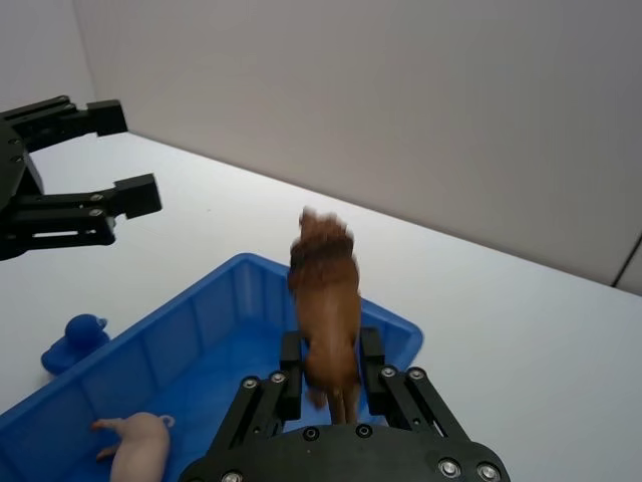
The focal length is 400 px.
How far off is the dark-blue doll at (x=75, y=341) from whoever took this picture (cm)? 31.7 cm
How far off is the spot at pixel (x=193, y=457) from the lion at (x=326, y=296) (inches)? 7.2 in
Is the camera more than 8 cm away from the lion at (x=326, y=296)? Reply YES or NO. YES
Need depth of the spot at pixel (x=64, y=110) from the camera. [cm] 21.9 cm
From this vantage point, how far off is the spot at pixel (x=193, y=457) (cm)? 26.8 cm
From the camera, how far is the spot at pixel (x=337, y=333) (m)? 0.161 m
